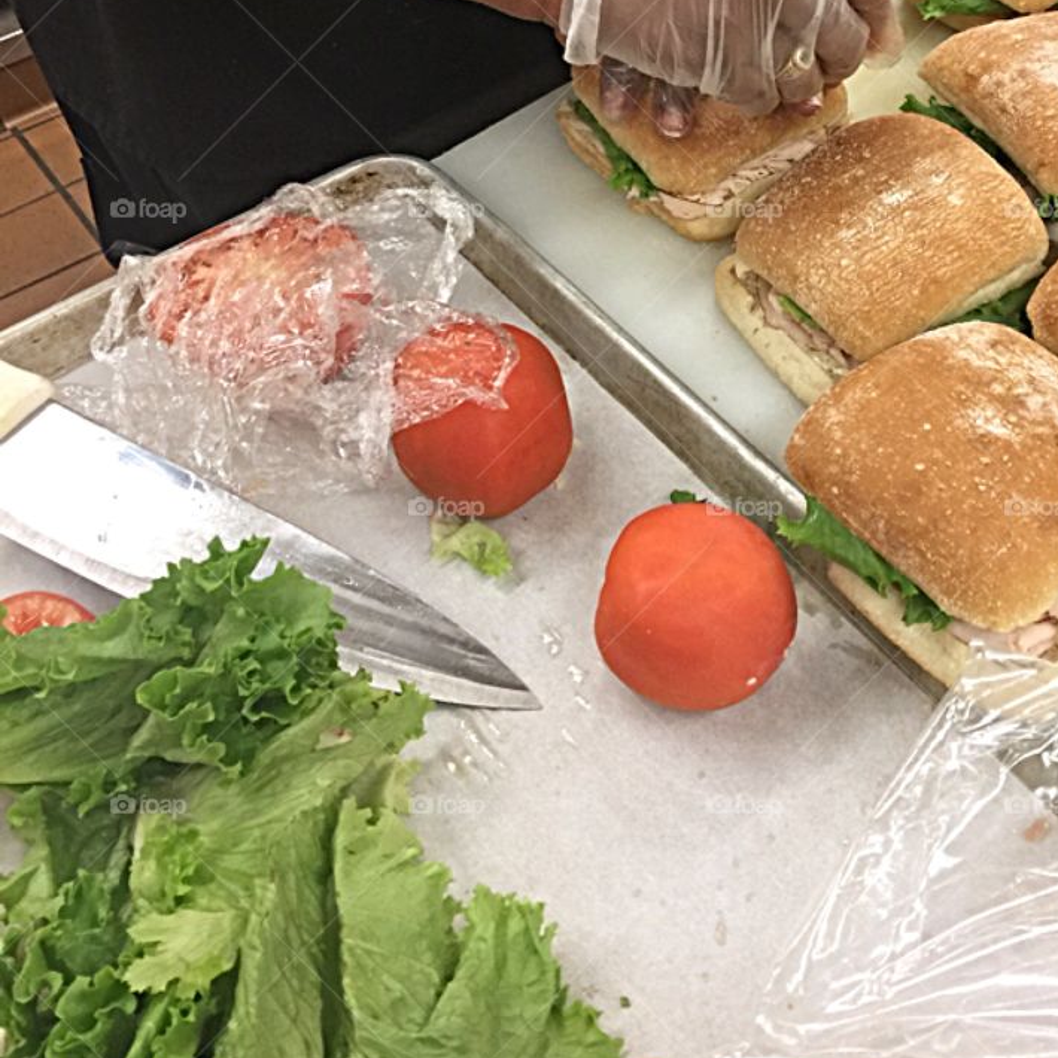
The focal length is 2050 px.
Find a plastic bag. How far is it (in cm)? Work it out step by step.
Position in the image: (289, 336)
Endpoints: (97, 416), (473, 233)
Apparent span = √((473 − 97)² + (416 − 233)²) = 418 px
Actual span ≈ 15.5 cm
Distance = focal length × actual span / apparent span = 2050 × 15.5 / 418 = 76.0 cm
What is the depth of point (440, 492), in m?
0.745
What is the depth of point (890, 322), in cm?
79.1
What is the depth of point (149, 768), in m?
0.663
